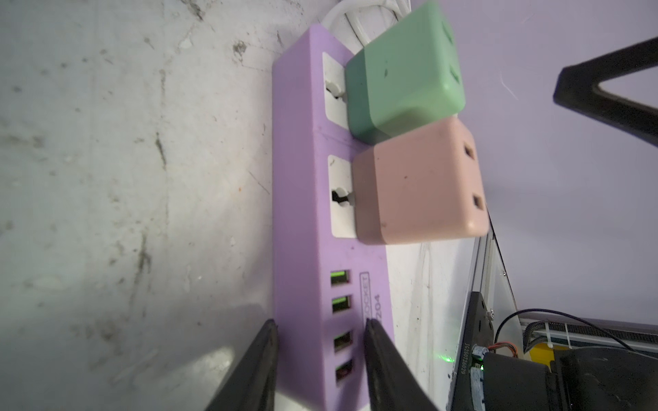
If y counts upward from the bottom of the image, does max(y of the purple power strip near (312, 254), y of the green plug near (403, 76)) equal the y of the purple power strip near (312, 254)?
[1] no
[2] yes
[1]
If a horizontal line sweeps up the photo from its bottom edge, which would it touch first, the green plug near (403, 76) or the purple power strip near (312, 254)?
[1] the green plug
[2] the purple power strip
[2]
